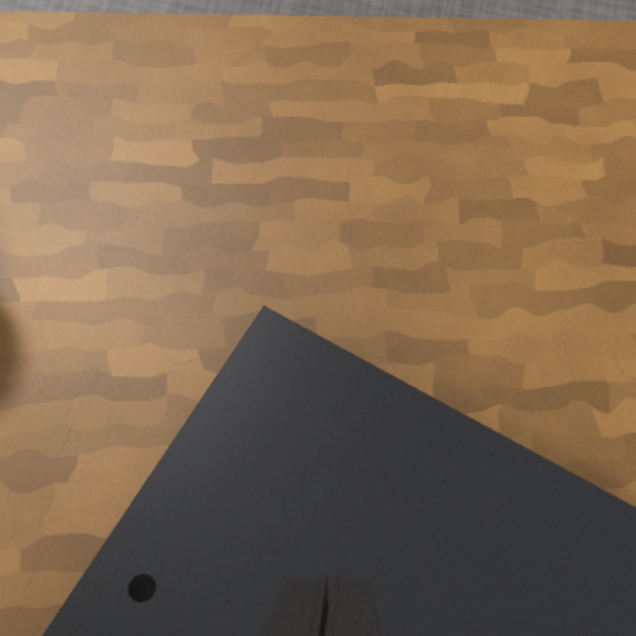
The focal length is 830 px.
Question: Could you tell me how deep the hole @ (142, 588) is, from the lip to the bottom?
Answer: About 0.4 in

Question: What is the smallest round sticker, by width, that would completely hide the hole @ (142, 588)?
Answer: About 0.3 in

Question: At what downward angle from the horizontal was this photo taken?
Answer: About 67 deg

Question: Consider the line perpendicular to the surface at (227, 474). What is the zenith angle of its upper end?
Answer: About 0 deg

